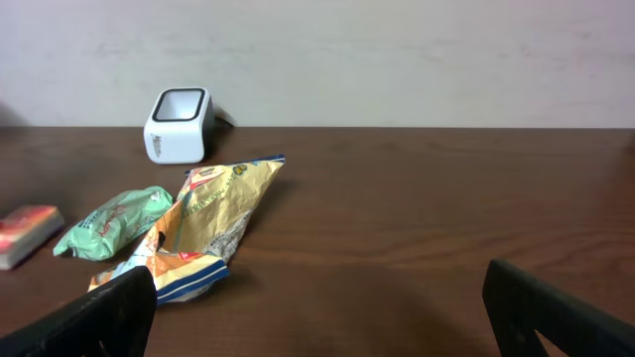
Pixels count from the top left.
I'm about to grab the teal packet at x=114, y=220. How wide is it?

2.0 inches

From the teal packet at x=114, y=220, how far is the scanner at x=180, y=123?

7.6 inches

